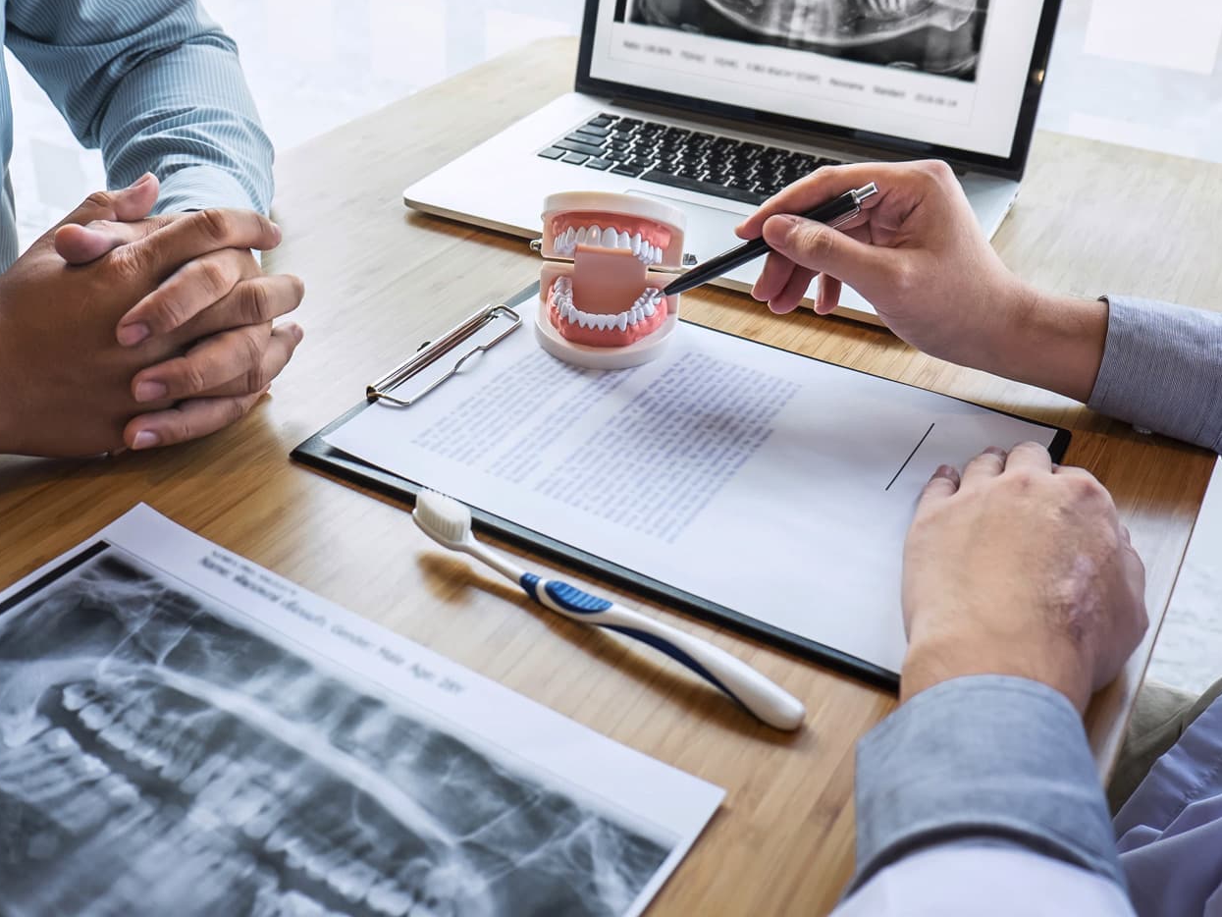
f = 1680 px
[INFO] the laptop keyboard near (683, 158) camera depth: 997 mm
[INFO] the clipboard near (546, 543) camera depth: 679 mm
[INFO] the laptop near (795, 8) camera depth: 1014 mm
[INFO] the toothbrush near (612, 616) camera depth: 634 mm
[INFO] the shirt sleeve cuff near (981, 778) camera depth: 566 mm
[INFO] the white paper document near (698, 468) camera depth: 726 mm
